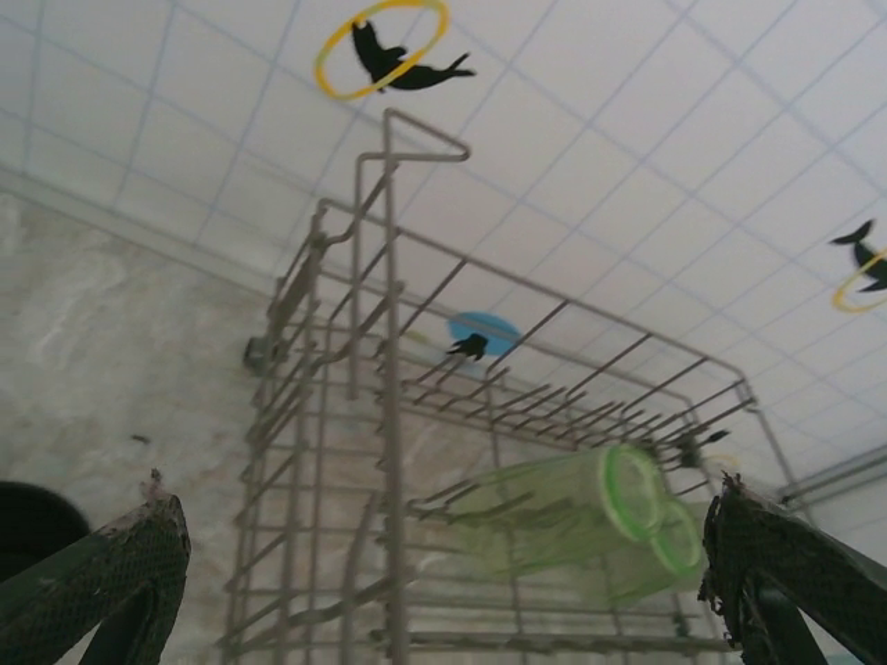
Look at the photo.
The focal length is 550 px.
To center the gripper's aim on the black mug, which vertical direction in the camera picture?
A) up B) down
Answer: B)
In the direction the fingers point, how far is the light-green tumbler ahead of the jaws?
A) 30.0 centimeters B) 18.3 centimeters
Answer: B)
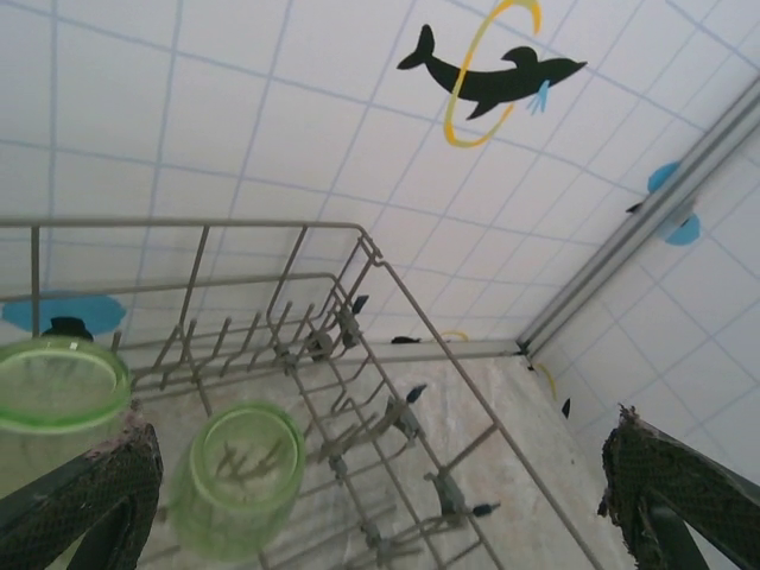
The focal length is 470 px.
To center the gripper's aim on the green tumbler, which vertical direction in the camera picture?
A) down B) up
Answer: A)
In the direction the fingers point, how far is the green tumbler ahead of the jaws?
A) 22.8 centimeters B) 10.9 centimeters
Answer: B)
